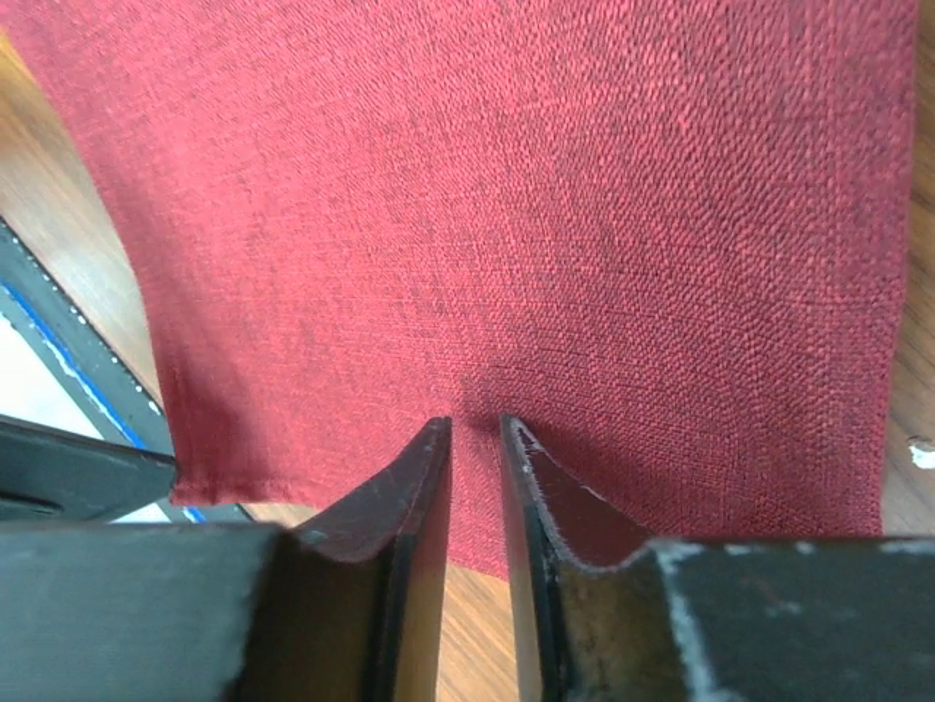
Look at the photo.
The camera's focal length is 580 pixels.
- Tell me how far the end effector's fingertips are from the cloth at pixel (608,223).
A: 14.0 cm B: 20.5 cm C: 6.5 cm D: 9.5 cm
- C
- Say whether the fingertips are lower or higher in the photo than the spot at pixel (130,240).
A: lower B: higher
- A
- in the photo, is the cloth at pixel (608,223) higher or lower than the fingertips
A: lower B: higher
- B
